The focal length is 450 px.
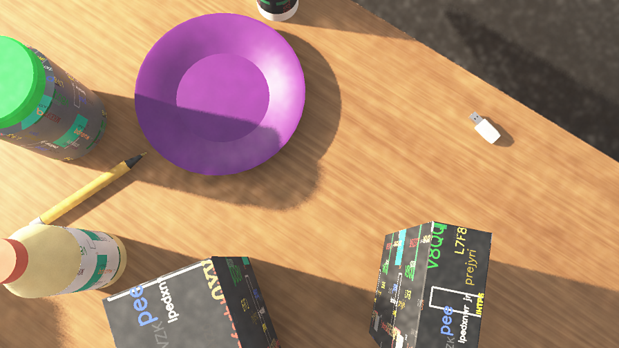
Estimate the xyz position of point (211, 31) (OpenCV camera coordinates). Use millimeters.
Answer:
(-102, -147, 468)

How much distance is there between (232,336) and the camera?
269 millimetres

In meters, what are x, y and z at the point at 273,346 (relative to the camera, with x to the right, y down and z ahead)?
(-0.030, 0.145, 0.380)

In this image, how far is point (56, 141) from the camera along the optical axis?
1.319ft

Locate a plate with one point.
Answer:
(220, 94)

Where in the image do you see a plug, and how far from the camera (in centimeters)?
(484,128), 45.3 centimeters

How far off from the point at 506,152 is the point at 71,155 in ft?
1.415

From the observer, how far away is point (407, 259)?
320mm

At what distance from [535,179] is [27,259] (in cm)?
44.5

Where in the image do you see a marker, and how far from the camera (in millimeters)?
[86,191], 442 millimeters

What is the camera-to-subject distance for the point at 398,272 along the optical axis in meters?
0.341

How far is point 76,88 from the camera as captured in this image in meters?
0.404

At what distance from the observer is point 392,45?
0.479 metres

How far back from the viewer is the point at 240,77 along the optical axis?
0.469 m

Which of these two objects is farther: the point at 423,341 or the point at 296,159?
the point at 296,159

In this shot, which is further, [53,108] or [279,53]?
[279,53]

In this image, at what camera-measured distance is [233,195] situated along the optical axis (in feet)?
1.480

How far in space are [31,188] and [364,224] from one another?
0.334 metres

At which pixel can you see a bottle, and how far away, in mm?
(59, 260), 330 mm

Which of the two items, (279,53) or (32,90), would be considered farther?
(279,53)

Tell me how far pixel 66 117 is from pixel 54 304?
0.597 ft
